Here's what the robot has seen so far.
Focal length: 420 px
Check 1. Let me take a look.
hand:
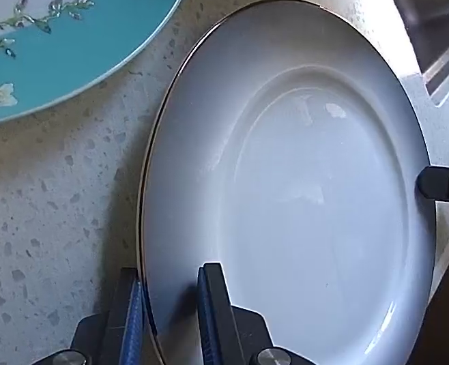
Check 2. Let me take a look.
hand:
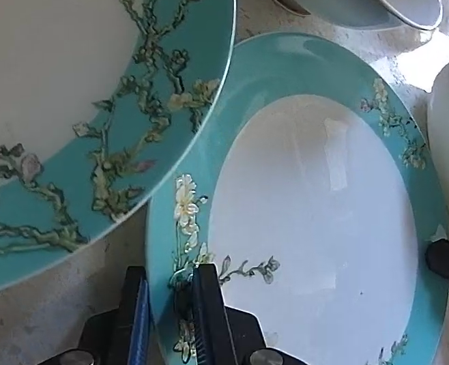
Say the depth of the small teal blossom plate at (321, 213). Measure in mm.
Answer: 171
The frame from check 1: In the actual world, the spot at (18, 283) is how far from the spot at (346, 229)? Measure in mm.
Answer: 136
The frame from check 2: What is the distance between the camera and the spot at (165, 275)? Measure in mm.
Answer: 116
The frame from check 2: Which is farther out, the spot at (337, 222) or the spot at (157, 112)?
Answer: spot at (337, 222)
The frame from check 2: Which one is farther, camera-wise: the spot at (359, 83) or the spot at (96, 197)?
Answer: spot at (359, 83)
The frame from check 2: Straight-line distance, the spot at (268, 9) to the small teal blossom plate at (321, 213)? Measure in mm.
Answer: 101
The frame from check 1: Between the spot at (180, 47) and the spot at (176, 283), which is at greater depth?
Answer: spot at (180, 47)
